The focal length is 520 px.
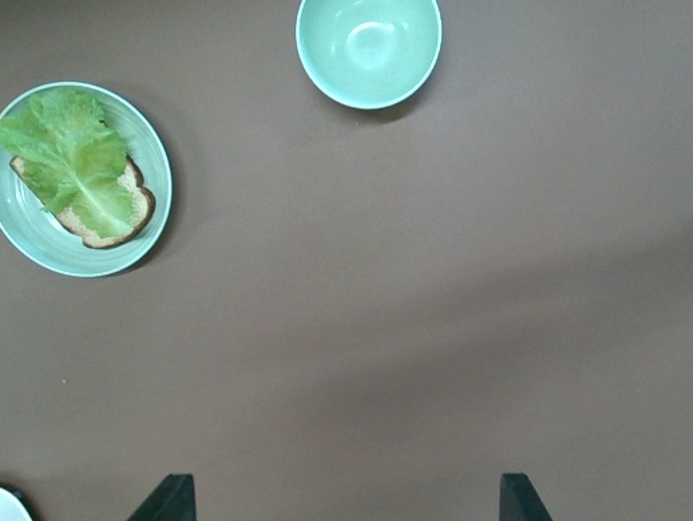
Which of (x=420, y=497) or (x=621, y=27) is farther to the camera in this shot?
(x=420, y=497)

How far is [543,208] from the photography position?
0.537m

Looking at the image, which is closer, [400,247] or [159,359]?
[400,247]

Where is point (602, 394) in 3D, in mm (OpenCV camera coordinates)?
(286, 149, 552)

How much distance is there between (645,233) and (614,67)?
0.173 metres

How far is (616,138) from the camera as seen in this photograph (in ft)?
1.712

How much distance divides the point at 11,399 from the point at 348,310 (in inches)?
16.36

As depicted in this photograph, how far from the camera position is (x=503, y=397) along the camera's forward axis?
22.18 inches

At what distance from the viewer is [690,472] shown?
551mm

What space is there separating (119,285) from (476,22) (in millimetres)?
474

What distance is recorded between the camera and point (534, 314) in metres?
0.550

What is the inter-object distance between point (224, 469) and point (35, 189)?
1.214 feet

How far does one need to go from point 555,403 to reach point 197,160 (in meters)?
0.475

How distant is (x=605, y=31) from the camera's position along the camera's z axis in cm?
51.2

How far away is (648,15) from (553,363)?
36.8 centimetres

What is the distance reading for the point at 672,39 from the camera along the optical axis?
506mm

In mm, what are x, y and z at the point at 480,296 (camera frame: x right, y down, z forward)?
(146, 39, 554)

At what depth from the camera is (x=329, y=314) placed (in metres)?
0.574

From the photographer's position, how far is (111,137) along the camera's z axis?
0.550 m

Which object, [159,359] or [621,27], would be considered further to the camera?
[159,359]

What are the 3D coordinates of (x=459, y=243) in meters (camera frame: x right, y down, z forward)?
(0.121, -0.018, 0.550)
